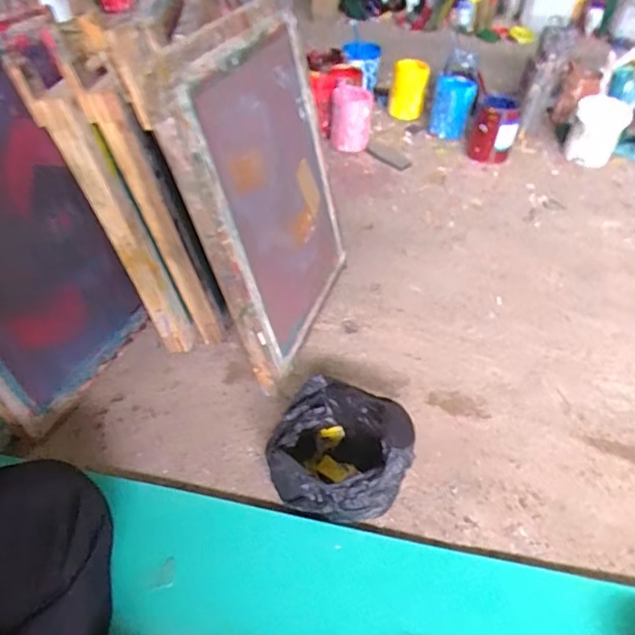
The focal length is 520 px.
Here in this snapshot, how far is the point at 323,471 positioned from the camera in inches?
25.94

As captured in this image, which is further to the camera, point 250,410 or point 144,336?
point 144,336

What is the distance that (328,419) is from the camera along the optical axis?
724mm

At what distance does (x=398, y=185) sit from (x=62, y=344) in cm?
84.0

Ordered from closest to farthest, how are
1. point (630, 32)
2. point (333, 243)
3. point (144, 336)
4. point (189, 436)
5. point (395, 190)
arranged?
1. point (189, 436)
2. point (144, 336)
3. point (333, 243)
4. point (395, 190)
5. point (630, 32)

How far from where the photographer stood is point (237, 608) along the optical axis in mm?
553

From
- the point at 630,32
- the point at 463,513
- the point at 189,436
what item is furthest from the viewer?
the point at 630,32

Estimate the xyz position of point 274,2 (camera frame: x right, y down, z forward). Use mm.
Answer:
(-59, -427, 720)

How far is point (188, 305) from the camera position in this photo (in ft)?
2.671

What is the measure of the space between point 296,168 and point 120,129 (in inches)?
11.46

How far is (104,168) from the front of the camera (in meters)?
0.634

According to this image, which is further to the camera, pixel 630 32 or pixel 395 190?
pixel 630 32

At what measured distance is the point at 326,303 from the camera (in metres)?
0.915

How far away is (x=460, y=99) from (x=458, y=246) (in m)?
0.483

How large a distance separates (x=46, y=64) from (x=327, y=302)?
1.739 ft

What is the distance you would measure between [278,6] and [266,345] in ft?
1.533

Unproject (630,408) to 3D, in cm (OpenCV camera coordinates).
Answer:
(47.0, 13.8, 78.7)

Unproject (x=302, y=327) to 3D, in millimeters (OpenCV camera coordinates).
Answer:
(-25, 16, 832)

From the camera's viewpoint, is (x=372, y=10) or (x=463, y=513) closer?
(x=463, y=513)

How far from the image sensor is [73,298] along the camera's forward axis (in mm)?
763

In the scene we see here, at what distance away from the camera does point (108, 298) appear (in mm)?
800

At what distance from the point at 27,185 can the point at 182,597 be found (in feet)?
1.760

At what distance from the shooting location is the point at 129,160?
62.3cm
